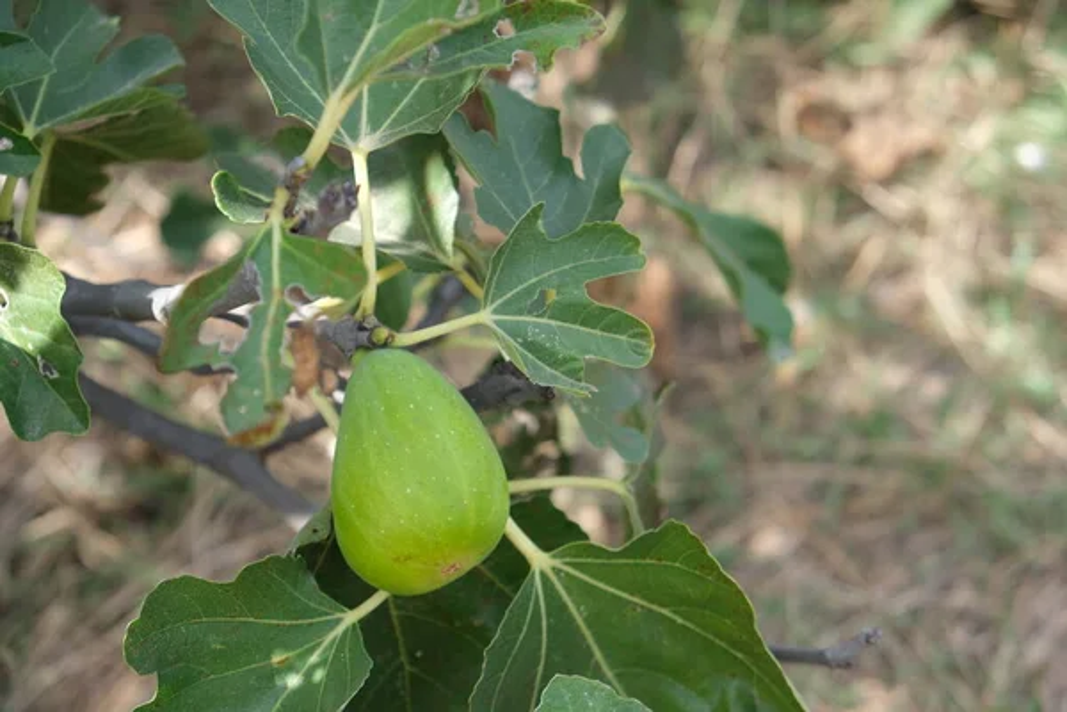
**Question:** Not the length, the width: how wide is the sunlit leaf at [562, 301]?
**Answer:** 4.9 cm

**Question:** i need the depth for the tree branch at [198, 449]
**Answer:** 60.6 cm

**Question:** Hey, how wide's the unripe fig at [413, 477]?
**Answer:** 4.2 cm

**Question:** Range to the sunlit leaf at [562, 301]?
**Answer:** 45.2 cm

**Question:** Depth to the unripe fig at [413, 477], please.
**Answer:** 42.6 cm

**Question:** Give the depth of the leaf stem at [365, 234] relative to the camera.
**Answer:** 45.5 cm

